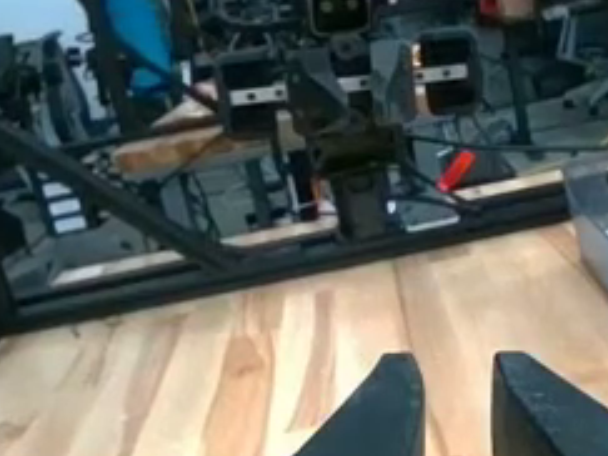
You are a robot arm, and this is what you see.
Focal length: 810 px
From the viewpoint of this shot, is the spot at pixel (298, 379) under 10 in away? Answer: No.
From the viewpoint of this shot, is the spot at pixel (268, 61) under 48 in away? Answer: Yes.
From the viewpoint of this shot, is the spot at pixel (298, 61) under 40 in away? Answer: Yes.
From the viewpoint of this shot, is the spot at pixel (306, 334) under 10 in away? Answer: No.
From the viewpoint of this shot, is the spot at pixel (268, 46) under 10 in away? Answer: No.
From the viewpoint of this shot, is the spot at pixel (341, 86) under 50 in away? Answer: Yes.
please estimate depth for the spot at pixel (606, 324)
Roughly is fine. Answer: 21 in.
